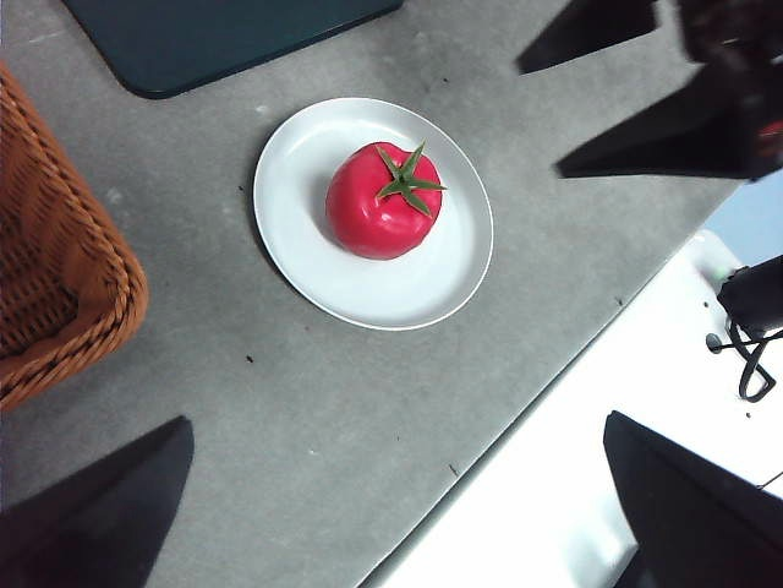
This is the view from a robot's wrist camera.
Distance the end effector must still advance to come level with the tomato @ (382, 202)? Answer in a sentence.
Counting only the direction the gripper points, the tomato @ (382, 202) is ahead of the jaw tips by 0.249 meters.
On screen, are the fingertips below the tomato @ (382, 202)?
Yes.
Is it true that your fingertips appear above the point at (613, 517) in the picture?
Yes.
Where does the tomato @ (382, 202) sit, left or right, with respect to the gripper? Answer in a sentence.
Measured against the claw, the tomato @ (382, 202) lies left.
